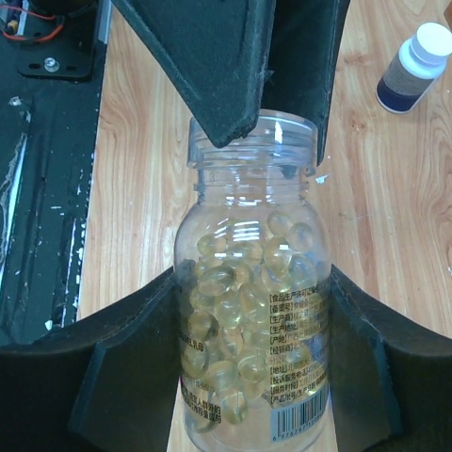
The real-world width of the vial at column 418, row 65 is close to 1.8 inches.
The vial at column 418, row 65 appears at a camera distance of 14.0 inches.
